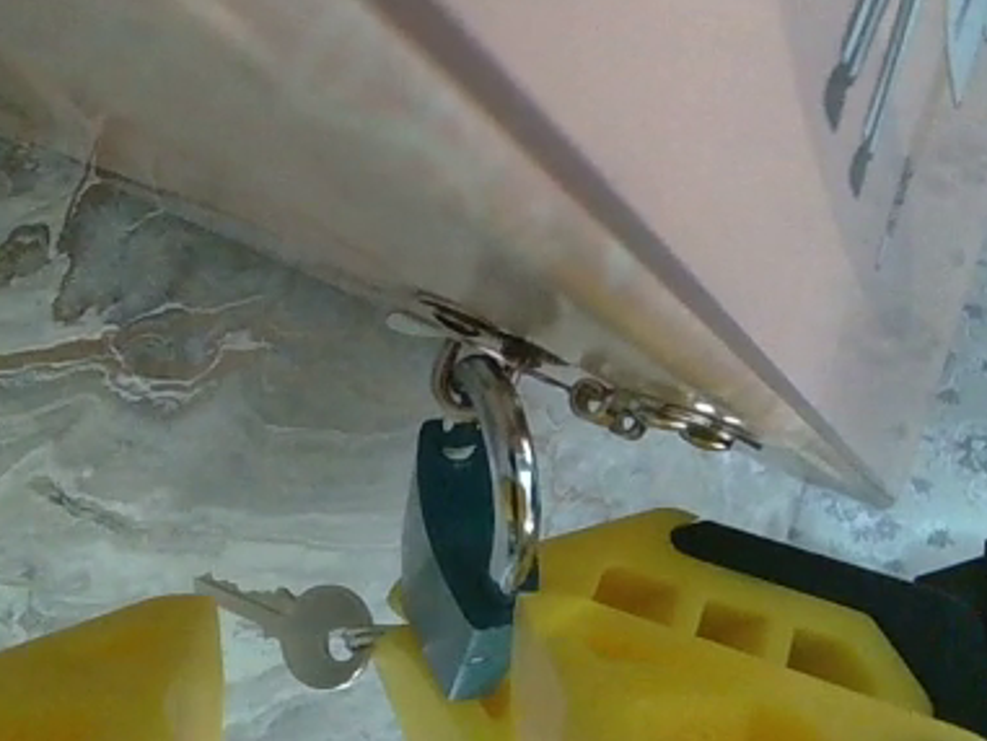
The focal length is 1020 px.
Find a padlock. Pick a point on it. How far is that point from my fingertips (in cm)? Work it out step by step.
Where the fingertips would meet: at (366, 648), depth ≈ 9.3 cm
Padlock: at (475, 498), depth ≈ 11.2 cm
Forward = object depth - fingertip depth = 11.2 - 9.3 = 1.9 cm
Right of the fingertips ≈ 1.2 cm
Down from the fingertips ≈ -0.9 cm
Straight-line distance = √(forward² + right² + down²) = √(1.9² + 1.2² + (-0.9)²) = 2.4 cm
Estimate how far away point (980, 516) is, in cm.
63.1
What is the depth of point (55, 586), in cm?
14.1
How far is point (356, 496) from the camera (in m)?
0.200
